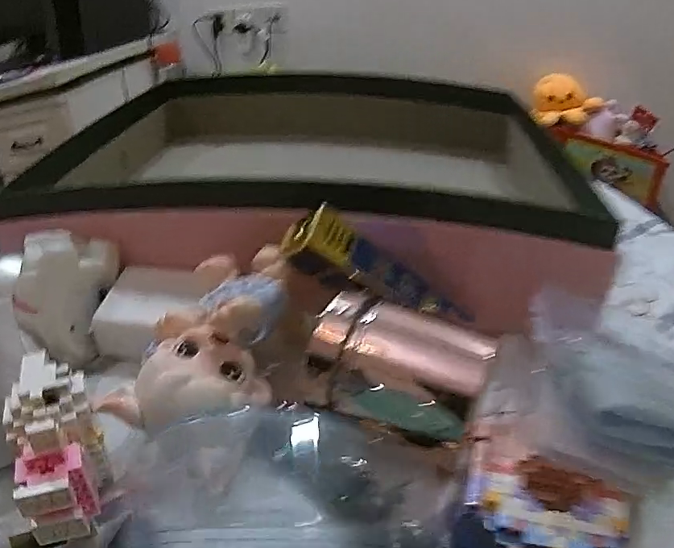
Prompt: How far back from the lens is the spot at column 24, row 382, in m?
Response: 0.117 meters

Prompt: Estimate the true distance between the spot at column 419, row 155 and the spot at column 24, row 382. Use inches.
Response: 12.6 inches

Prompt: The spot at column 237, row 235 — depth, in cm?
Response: 19.5 centimeters

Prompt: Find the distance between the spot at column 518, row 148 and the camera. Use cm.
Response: 33.2 centimeters

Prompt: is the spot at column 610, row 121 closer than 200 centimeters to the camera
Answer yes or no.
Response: yes

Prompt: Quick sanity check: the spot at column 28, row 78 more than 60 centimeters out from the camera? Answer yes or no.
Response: yes

